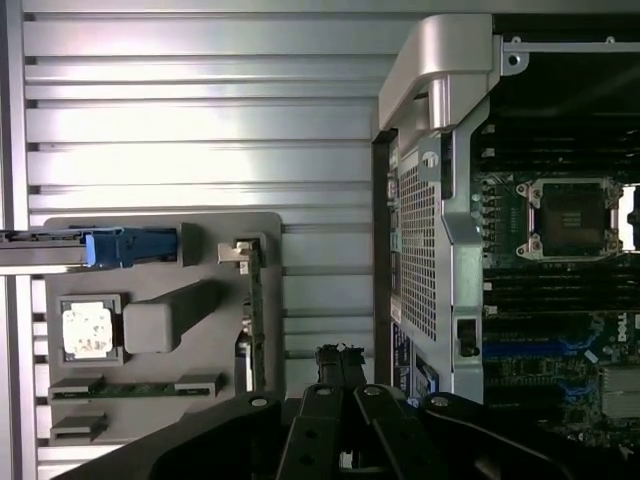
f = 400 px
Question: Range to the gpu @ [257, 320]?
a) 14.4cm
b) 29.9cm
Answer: b) 29.9cm

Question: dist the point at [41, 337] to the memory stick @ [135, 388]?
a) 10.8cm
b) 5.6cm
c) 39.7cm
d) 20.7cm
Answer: a) 10.8cm

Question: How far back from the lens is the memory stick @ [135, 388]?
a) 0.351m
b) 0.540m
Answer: a) 0.351m

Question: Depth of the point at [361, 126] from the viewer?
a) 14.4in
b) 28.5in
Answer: a) 14.4in

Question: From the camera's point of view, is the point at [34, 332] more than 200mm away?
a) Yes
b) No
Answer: a) Yes

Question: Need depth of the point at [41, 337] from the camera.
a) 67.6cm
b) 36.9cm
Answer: b) 36.9cm

